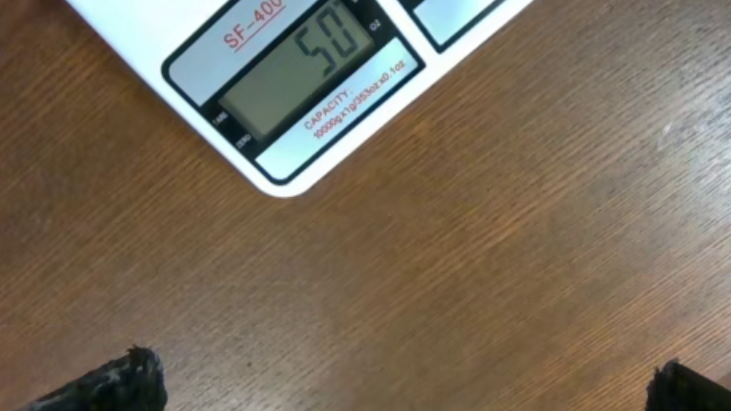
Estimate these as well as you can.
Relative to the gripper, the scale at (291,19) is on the left.
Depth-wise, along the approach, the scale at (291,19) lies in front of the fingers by 10.4 centimetres.
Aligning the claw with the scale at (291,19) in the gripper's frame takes 3.9 centimetres left and 5.2 centimetres up.
